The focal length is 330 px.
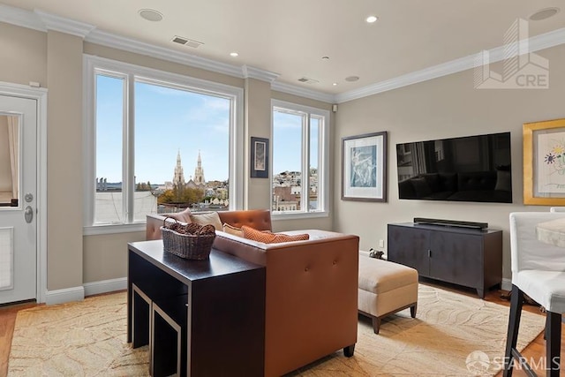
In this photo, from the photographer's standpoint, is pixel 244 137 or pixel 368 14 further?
pixel 244 137

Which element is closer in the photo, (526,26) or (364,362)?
(364,362)

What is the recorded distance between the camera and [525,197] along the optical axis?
3.61 meters

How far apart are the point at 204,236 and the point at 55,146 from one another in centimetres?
232

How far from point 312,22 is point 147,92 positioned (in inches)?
84.5

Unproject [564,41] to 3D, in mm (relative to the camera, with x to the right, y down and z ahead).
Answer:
(2886, -1508, 3396)

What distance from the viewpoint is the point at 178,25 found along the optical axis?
337cm

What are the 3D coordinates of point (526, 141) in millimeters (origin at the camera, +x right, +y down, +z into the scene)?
(2660, -510, 3617)

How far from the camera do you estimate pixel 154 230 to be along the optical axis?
3539 mm

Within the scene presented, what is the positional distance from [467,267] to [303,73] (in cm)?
327

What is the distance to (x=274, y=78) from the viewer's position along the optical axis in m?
4.88

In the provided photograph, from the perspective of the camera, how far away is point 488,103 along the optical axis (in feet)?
13.0

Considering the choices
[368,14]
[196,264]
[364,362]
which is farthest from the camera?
[368,14]

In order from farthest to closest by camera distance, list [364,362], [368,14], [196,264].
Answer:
[368,14], [364,362], [196,264]

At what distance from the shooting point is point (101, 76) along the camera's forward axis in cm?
371

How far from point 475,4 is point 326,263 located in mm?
2636

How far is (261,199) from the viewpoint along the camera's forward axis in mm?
4879

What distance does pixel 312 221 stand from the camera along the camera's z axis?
224 inches

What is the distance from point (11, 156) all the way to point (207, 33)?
228cm

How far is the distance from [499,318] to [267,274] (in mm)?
2506

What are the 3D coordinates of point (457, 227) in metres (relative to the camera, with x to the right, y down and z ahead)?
(2.12, 0.47, 4.02)

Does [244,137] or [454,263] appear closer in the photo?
[454,263]

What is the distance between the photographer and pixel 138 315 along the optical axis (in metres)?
2.38
